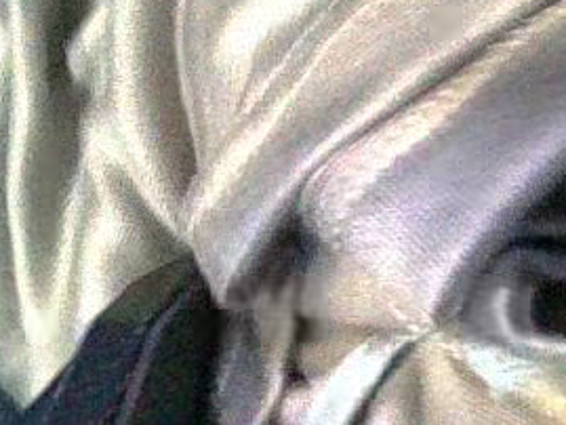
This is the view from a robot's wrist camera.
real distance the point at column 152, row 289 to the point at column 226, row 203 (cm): 2
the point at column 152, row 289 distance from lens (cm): 10
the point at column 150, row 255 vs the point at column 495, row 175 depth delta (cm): 4
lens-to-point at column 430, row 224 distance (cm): 7
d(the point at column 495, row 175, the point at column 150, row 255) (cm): 6
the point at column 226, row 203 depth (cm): 9
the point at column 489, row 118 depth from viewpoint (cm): 7
